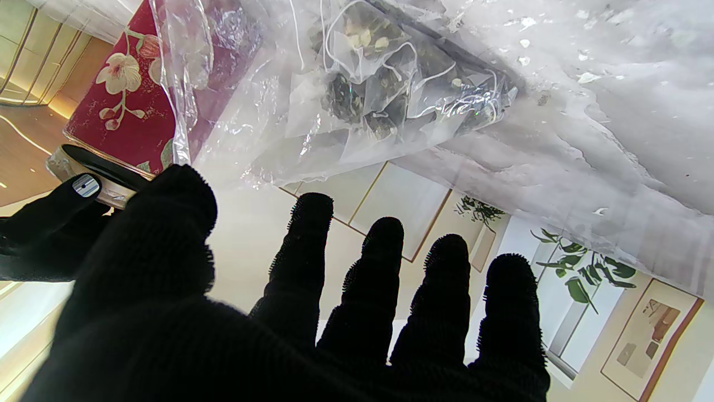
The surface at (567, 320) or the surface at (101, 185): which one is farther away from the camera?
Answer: My answer is the surface at (567, 320).
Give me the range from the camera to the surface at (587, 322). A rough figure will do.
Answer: Approximately 45 cm.
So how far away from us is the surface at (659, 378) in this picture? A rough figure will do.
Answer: Maybe 41 cm.
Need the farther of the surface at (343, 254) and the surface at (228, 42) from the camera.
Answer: The surface at (343, 254) is the farther one.
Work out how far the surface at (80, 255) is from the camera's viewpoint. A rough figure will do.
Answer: Somewhere near 27 cm.
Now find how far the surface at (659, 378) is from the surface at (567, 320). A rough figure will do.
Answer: Roughly 13 cm in a straight line.
